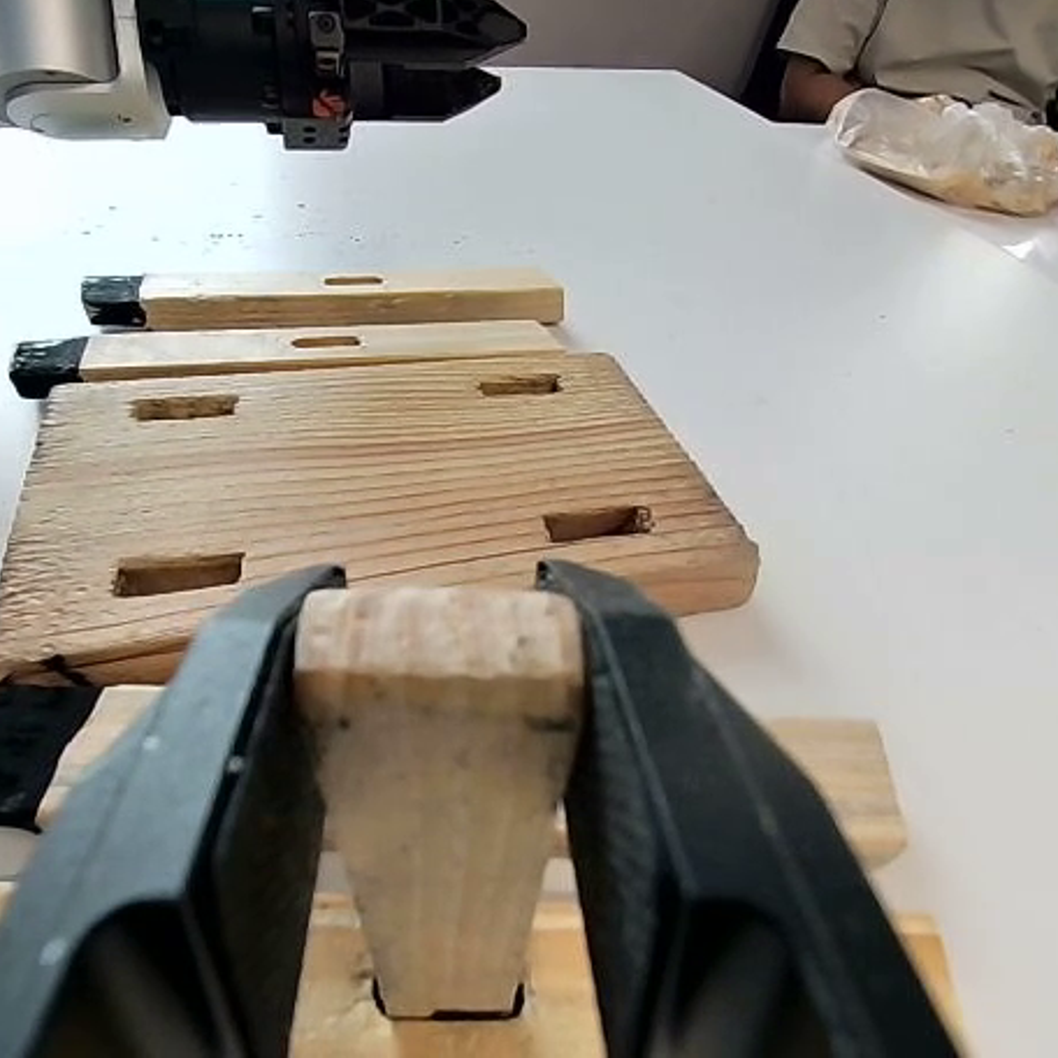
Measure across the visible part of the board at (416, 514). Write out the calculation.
Physical size: about 21.6 cm
Edges: (11, 541), (715, 495)
Apparent size = sqrt((715 - 11)^2 + (541 - 495)^2) = 706 px
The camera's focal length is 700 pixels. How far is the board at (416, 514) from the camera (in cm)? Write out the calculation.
Depth = focal length * physical size / apparent size = 700 * 21.6 / 706 = 21.4 cm
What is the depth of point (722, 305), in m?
0.39
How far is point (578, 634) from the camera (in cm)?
7.6
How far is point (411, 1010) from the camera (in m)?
0.12
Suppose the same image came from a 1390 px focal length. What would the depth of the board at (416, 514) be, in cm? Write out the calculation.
Depth = focal length * physical size / apparent size = 1390 * 21.6 / 706 = 42.5 cm
